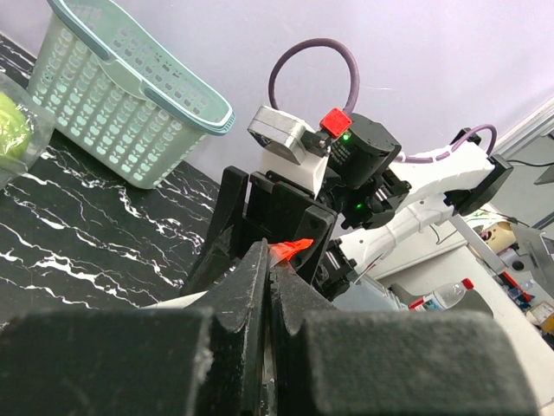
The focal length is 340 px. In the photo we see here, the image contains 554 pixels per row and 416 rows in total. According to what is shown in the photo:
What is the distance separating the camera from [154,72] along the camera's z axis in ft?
2.032

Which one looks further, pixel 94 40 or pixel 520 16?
pixel 520 16

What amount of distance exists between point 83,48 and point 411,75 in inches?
24.32

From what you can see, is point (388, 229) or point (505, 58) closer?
point (388, 229)

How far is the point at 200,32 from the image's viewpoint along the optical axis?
0.662 m

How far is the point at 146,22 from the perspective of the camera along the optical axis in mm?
648

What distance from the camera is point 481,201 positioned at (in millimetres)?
526

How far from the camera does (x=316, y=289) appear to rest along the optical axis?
596 millimetres

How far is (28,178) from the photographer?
42.3 centimetres

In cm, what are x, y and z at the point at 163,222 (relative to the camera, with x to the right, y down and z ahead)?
(-17.6, 2.0, 55.2)

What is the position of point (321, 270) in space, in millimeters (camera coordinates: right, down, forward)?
(88, 105, 588)

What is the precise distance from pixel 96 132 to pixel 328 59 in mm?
470

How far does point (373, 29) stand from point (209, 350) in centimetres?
76.5

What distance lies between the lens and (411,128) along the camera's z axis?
0.779m

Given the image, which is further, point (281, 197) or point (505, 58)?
point (505, 58)

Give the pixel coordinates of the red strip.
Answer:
(293, 251)

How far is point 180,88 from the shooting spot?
63.3cm

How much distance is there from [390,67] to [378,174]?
0.455m
